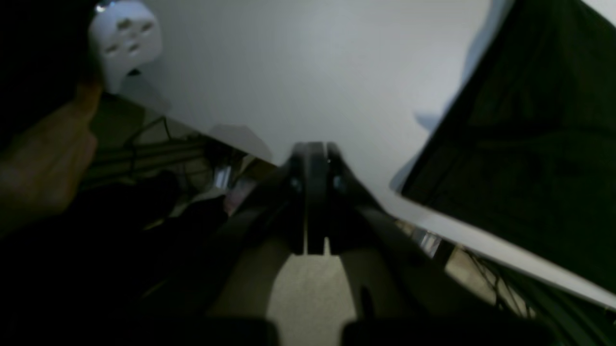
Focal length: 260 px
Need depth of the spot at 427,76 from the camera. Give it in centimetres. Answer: 22.6
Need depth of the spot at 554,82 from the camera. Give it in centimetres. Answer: 21.2
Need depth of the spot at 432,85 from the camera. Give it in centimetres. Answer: 22.7
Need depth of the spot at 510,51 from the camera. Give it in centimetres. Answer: 21.3
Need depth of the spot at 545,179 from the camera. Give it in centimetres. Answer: 22.6
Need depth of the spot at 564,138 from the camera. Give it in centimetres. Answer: 21.8
